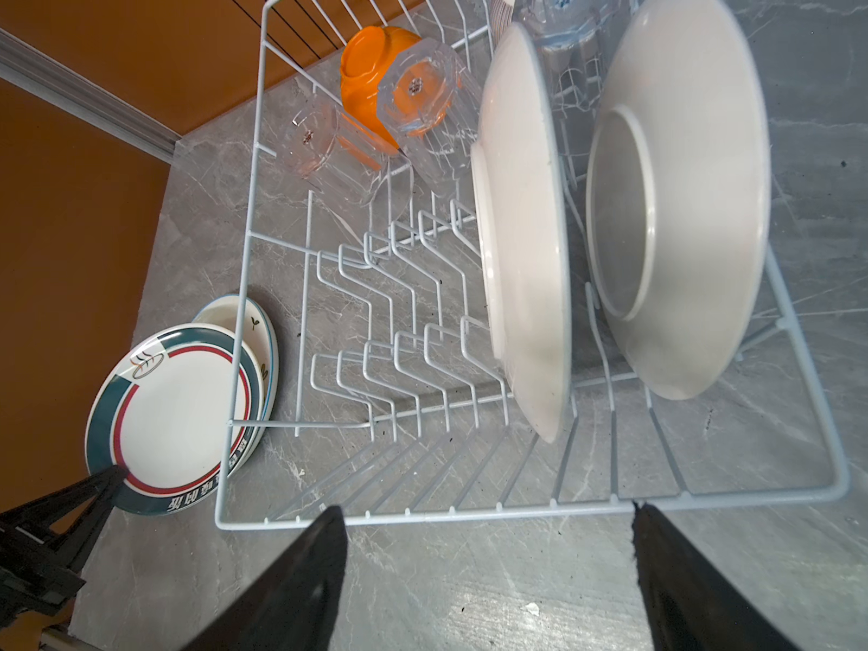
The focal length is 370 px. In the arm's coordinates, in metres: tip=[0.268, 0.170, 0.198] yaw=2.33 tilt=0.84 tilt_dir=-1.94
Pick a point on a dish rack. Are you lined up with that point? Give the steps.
Dish rack: pixel (445, 426)
Going straight down, the gripper lands at: (599, 458)
Error right in the image: about -0.127 m
Error up in the image: about 0.021 m
Image right, in the arm's axes = (cos(yaw), sin(yaw)) = (cos(2.33), sin(2.33)) = (-0.688, 0.725)
Image up, in the arm's axes = (-sin(yaw), cos(yaw)) = (-0.725, -0.688)
Move = error right * image right + error up * image up = -0.127 * (-0.688, 0.725) + 0.021 * (-0.725, -0.688) = (0.072, -0.107) m
Target = tip + move = (0.268, 0.170) + (0.072, -0.107) = (0.340, 0.063) m
Length of the move = sqrt(0.072^2 + (-0.107)^2) = 0.129 m
Lined up (within 0.02 m)? 0.129 >= 0.02, so no
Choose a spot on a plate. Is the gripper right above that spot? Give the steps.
Plate: pixel (680, 143)
Going straight down, the gripper lands at: (599, 458)
Error right in the image: about 0.061 m
Error up in the image: about 0.111 m
Image right, in the arm's axes = (cos(yaw), sin(yaw)) = (cos(2.33), sin(2.33)) = (-0.688, 0.725)
Image up, in the arm's axes = (-sin(yaw), cos(yaw)) = (-0.725, -0.688)
Move = error right * image right + error up * image up = 0.061 * (-0.688, 0.725) + 0.111 * (-0.725, -0.688) = (-0.122, -0.032) m
Target = tip + move = (0.268, 0.170) + (-0.122, -0.032) = (0.146, 0.138) m
Length of the move = sqrt((-0.122)^2 + (-0.032)^2) = 0.126 m
Lined up (within 0.02 m)? 0.126 >= 0.02, so no
